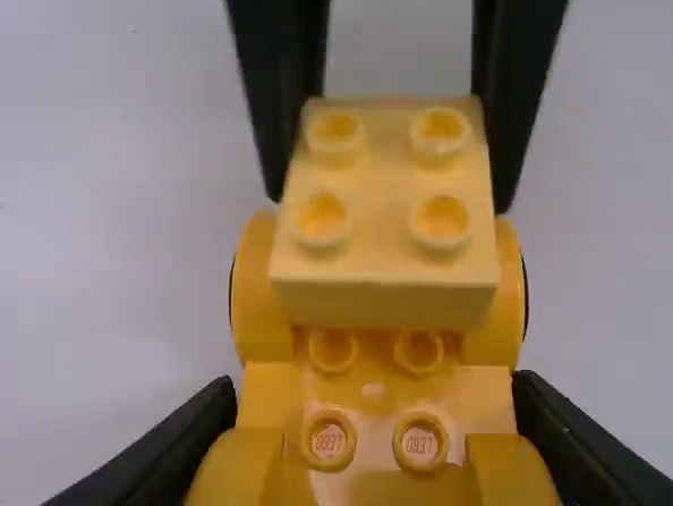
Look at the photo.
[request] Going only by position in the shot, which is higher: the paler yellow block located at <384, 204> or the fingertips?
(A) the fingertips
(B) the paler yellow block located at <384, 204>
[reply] B
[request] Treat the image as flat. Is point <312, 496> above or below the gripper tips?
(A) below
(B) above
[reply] A
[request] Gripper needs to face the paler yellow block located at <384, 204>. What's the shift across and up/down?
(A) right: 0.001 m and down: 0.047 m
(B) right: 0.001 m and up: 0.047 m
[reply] B
